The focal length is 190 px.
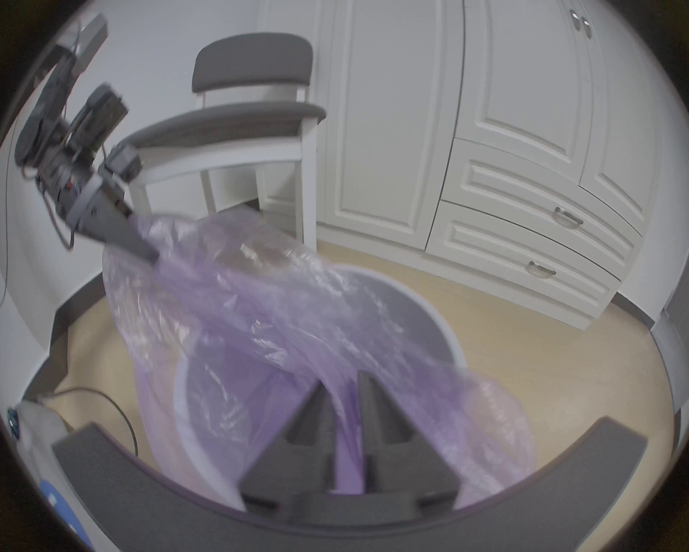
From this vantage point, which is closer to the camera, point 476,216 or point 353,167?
point 476,216

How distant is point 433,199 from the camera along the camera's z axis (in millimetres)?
504

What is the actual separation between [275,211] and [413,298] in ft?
2.716

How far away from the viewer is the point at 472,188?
0.432 metres

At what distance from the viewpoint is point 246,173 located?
3.006 ft

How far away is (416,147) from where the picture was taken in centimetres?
44.7

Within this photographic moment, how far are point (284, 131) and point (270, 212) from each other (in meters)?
0.666

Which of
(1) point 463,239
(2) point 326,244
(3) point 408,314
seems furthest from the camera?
(2) point 326,244

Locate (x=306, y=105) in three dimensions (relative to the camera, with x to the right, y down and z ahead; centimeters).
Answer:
(-5.7, -25.9, 21.8)

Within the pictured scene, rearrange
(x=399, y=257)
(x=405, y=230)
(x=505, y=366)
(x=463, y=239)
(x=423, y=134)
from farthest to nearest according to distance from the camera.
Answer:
1. (x=399, y=257)
2. (x=405, y=230)
3. (x=463, y=239)
4. (x=423, y=134)
5. (x=505, y=366)

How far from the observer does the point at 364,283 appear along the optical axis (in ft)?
0.712

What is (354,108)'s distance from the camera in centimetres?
45.2

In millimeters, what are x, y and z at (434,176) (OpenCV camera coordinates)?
(260, -289, 469)

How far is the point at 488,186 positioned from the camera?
1.327 ft

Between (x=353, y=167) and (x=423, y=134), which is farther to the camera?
(x=353, y=167)

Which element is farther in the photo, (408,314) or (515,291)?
(515,291)

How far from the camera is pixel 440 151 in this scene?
16.67 inches

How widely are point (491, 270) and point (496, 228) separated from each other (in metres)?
0.144

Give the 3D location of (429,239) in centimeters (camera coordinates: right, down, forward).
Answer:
(28.0, -12.3, 57.5)

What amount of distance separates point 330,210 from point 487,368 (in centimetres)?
70.3

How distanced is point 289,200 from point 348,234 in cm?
30.9

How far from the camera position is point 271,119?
215 millimetres

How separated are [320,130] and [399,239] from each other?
0.470 metres
